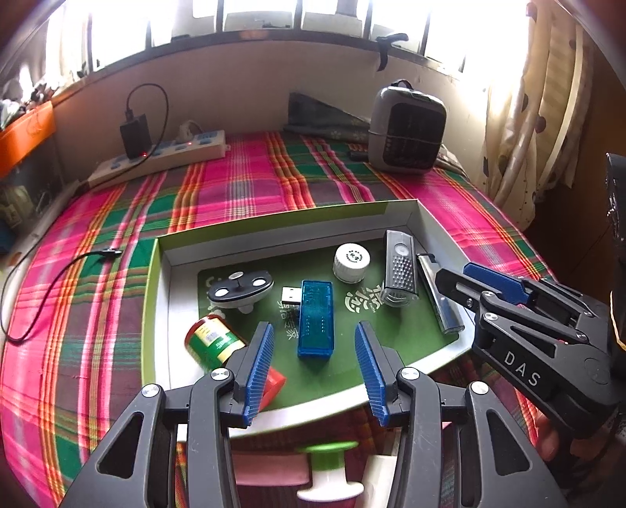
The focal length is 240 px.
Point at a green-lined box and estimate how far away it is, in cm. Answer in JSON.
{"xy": [164, 312], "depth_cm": 14.9}
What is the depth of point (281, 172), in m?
0.30
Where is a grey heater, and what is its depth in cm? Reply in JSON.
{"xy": [407, 128], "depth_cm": 27.4}
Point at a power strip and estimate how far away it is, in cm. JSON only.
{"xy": [157, 160], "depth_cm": 28.9}
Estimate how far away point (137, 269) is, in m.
0.18
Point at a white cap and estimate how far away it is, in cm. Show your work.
Location: (350, 260)
Edges: (343, 281), (358, 244)
Apparent span = sqrt((358 - 343)^2 + (281 - 244)^2) = 40 px
True span ≈ 3.2 cm
Distance from the camera = focal length * true span / apparent span = 240 * 3.2 / 40 = 19.2 cm
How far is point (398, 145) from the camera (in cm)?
29.2
